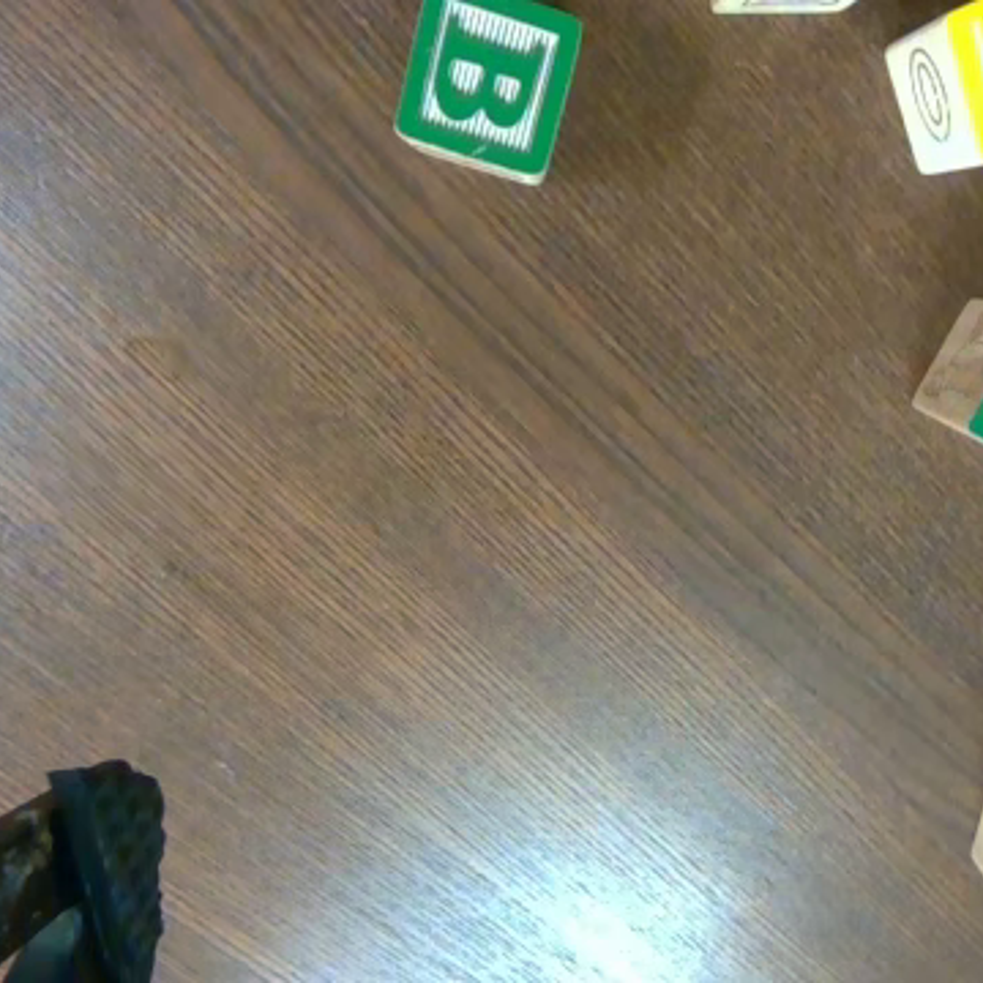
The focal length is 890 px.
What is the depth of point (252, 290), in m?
0.206
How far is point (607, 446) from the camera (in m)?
0.221
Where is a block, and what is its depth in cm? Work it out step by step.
Position in the image: (498, 45)
Edge pixels: (411, 63), (562, 100)
Size in pixels = sqrt((562 - 411)^2 + (100 - 63)^2) = 155 px
Physical size: about 2.9 cm
Depth = focal length * physical size / size in pixels = 890 * 2.9 / 155 = 16.7 cm
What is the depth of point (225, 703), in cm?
23.4
